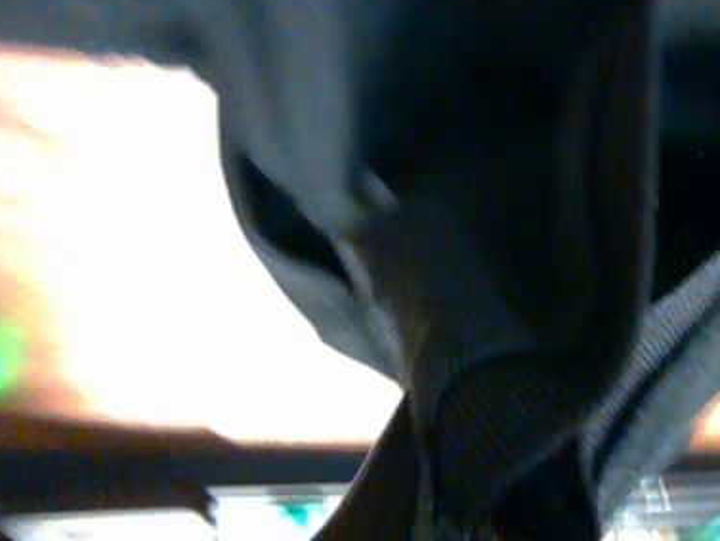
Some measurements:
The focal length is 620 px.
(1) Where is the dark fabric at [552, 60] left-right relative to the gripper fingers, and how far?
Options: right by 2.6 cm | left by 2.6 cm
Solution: right by 2.6 cm
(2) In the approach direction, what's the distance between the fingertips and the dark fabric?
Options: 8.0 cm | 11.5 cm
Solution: 8.0 cm
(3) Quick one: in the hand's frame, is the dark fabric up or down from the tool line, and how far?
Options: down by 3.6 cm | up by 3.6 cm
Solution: up by 3.6 cm
